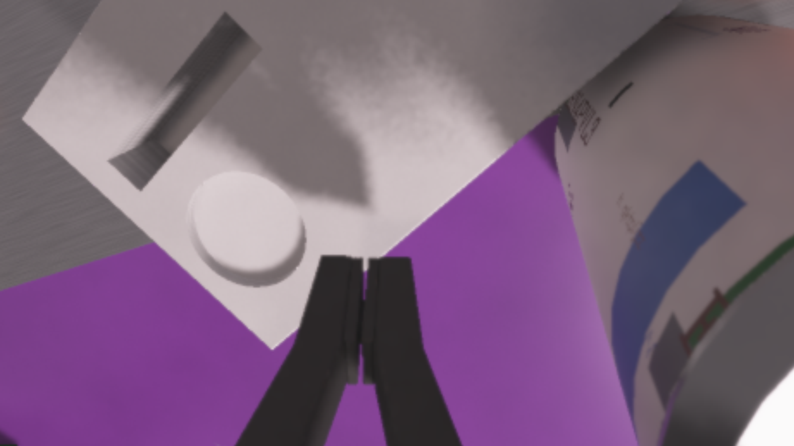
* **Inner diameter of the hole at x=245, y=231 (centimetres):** 3.2
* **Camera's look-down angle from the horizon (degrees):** 64
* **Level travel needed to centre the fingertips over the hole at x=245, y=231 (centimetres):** 3.6
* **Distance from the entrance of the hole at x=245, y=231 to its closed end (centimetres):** 0.4
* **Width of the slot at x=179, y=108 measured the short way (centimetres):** 1.1
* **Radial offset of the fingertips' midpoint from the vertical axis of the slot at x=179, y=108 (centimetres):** 5.8
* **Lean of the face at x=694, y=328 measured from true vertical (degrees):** 0
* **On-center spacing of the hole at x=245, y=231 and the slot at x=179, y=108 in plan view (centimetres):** 3.4
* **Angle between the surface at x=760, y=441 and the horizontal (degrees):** 0
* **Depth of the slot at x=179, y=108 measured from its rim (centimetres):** 2.1
